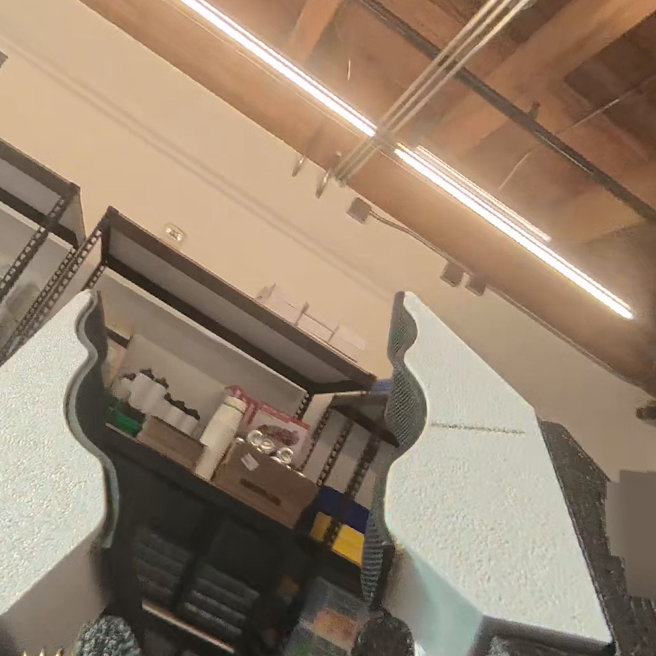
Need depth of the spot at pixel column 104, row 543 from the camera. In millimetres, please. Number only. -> 66
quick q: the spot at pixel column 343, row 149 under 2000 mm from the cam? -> no
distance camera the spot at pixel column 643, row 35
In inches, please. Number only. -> 94.1
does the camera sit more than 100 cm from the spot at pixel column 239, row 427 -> yes
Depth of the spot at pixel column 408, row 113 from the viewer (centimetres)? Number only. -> 239.3
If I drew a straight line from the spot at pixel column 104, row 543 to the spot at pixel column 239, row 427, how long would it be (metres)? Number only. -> 2.083
